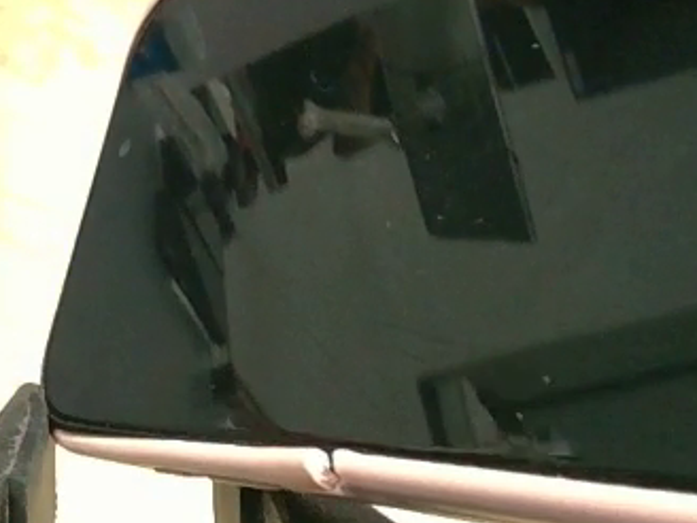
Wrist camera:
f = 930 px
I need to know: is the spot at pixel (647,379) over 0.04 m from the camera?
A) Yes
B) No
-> A)
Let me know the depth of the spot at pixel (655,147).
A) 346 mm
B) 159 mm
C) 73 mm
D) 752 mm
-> C)
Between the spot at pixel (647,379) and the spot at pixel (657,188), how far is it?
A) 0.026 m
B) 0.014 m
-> B)
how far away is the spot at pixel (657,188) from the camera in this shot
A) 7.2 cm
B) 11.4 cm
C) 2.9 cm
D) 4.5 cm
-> A)
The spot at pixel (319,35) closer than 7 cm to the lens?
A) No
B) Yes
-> A)
